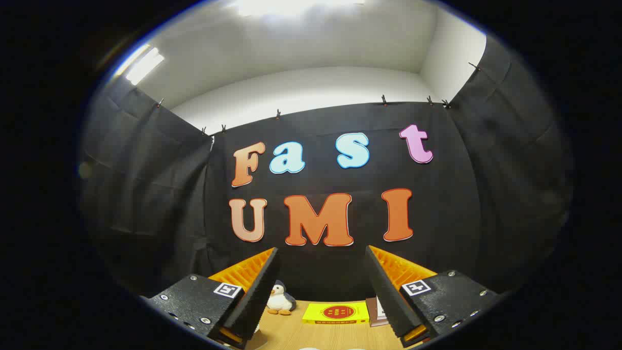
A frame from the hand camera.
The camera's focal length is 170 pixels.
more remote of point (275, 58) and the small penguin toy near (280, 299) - Point (275, 58).
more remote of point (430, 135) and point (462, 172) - Point (430, 135).
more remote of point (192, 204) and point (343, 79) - Point (343, 79).
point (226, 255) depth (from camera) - 98.1 cm.
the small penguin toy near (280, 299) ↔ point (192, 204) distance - 102.9 cm.
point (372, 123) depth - 99.5 cm.
